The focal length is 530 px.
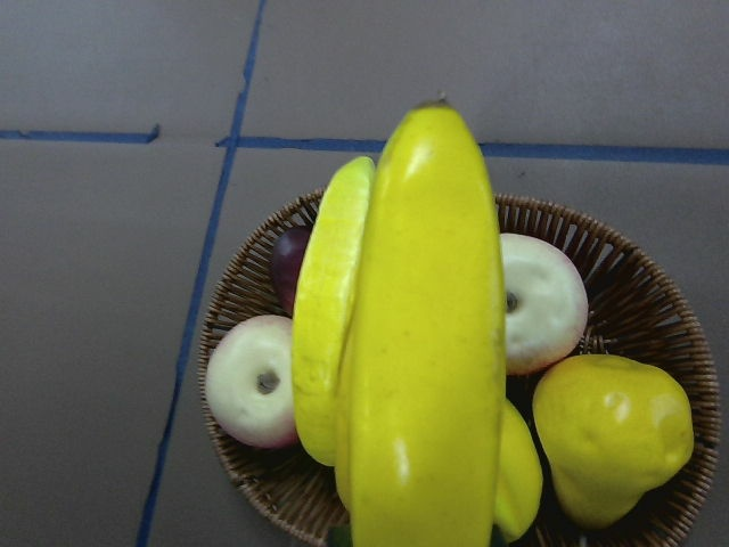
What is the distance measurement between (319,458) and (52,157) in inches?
16.85

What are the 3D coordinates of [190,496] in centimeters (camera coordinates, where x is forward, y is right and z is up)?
(39.9, -13.3, -17.0)

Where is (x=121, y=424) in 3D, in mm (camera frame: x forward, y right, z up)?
(434, -202, -126)

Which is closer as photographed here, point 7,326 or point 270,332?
point 270,332

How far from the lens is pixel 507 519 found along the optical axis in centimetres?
25.9

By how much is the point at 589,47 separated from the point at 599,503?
0.951 feet

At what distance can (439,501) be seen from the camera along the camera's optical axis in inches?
4.92

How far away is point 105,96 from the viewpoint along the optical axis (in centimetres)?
51.7

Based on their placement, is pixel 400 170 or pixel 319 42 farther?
pixel 319 42

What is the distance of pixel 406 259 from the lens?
132mm

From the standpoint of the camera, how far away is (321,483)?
0.346 m

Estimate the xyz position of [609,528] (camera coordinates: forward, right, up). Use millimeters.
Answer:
(272, 126, -133)

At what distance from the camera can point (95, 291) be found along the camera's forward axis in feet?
1.551

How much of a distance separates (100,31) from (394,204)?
539mm

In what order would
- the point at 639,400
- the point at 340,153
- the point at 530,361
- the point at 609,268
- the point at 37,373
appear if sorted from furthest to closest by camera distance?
the point at 37,373 → the point at 340,153 → the point at 609,268 → the point at 530,361 → the point at 639,400

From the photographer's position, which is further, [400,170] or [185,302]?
[185,302]

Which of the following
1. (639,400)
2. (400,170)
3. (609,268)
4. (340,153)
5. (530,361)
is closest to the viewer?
(400,170)

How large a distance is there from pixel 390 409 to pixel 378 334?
0.060ft

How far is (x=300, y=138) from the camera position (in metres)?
0.429

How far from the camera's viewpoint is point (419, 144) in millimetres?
142

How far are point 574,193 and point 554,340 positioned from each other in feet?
0.412

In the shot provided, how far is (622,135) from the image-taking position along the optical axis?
0.343 meters
